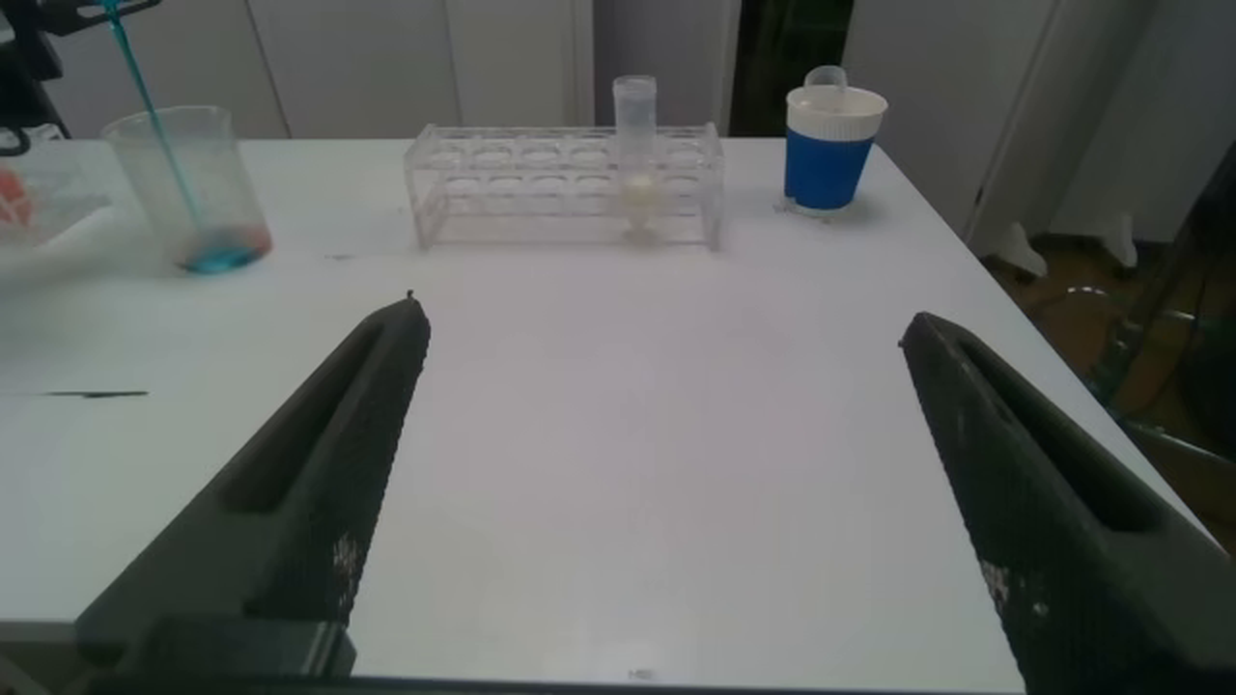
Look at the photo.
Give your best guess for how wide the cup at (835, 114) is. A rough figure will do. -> Approximately 3 in.
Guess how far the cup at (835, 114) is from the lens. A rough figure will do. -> Approximately 19 in.
